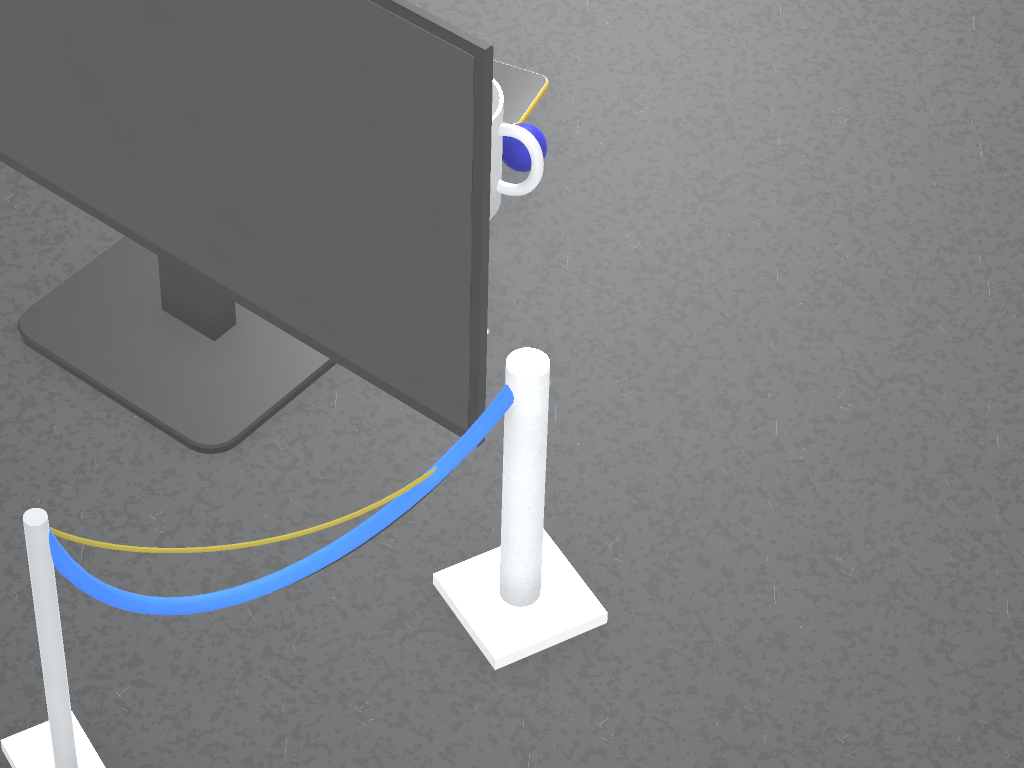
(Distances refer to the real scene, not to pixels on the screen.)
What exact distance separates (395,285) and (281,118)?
0.141 metres

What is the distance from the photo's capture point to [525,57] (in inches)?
107.82

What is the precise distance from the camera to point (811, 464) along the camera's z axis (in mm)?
2410

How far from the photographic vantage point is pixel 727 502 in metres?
2.381

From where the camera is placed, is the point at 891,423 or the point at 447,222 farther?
the point at 891,423

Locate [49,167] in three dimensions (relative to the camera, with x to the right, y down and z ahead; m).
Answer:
(-0.355, -0.166, 2.468)

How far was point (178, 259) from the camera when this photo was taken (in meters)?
2.423

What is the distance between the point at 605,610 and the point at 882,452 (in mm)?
274

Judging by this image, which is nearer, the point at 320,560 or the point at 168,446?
the point at 320,560

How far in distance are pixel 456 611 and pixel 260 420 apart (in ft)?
0.783

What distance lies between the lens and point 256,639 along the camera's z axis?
2.279 metres

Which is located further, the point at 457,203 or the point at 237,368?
the point at 237,368

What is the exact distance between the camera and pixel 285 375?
2.450 meters

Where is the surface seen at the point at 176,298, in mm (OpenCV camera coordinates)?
(-258, -66, 2475)

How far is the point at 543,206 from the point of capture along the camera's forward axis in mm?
2606

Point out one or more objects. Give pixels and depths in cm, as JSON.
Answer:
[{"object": "monitor", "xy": [258, 201], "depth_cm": 230.8}]

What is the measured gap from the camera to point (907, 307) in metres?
2.532

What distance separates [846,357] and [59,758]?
0.713 metres
